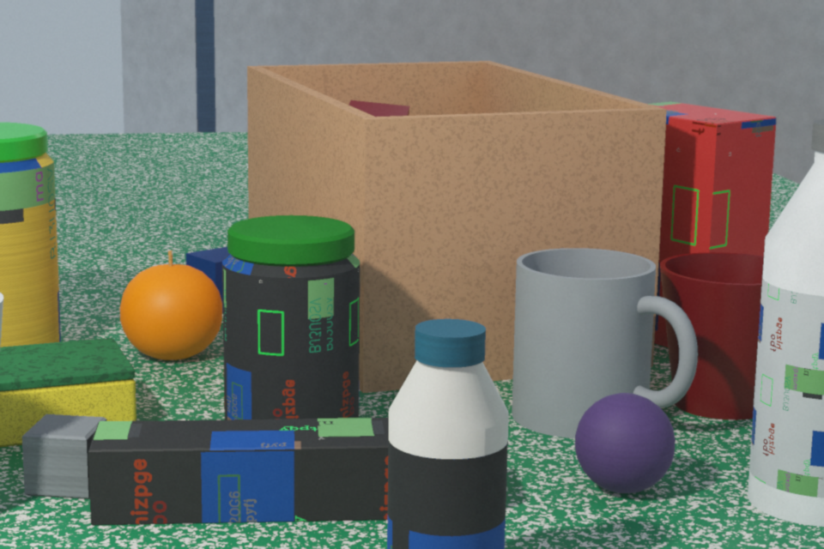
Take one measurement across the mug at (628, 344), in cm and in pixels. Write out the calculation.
Real size ≈ 10.6 cm
Opposite edges: (514, 341), (696, 346)
Size in pixels = sqrt((696 - 514)^2 + (346 - 341)^2) = 182 px
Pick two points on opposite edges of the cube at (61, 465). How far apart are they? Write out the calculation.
Real size ≈ 4.3 cm
Opposite edges: (60, 496), (65, 415)
Size in pixels = sqrt((65 - 60)^2 + (496 - 415)^2) = 81 px
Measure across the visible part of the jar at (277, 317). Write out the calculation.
Real size ≈ 7.5 cm
Opposite edges: (223, 317), (359, 317)
Size in pixels = 359 - 223 = 136 px
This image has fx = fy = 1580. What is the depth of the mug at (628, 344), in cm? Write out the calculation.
Distance = focal length * real size / size in pixels = 1580 * 10.6 / 182 = 92.0 cm
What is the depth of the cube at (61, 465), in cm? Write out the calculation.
Distance = focal length * real size / size in pixels = 1580 * 4.3 / 81 = 83.9 cm
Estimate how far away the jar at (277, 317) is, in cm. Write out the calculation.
Distance = focal length * real size / size in pixels = 1580 * 7.5 / 136 = 87.1 cm
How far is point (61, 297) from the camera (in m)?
1.196
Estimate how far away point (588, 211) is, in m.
1.002
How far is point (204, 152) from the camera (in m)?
1.866
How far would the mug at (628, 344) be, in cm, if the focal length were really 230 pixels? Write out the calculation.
Distance = focal length * real size / size in pixels = 230 * 10.6 / 182 = 13.4 cm
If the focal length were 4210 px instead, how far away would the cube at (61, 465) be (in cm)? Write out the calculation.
Distance = focal length * real size / size in pixels = 4210 * 4.3 / 81 = 223.5 cm
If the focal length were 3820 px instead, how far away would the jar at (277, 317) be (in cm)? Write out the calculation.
Distance = focal length * real size / size in pixels = 3820 * 7.5 / 136 = 210.7 cm
